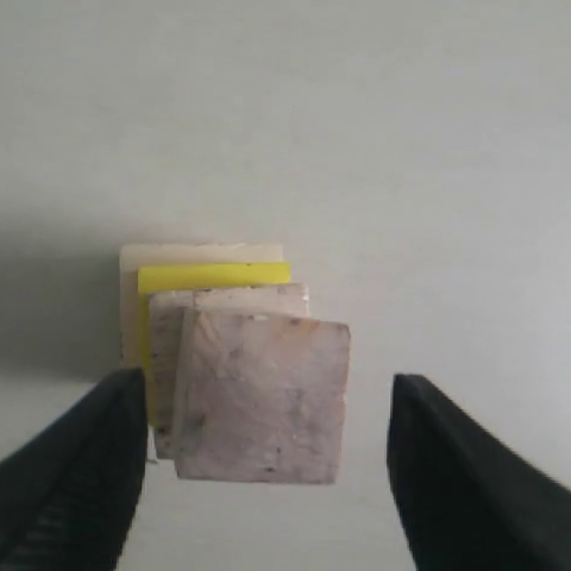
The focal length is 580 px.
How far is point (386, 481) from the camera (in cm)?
38.3
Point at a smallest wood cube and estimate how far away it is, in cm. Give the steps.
Position in the image: (259, 403)
Opposite edges: (254, 481), (266, 315)
Size in pixels = sqrt((266 - 254)^2 + (481 - 315)^2) = 166 px
Physical size ≈ 3.9 cm
Distance = focal length * physical size / size in pixels = 580 * 3.9 / 166 = 13.6 cm
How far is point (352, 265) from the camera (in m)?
0.385
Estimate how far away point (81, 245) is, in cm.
34.9
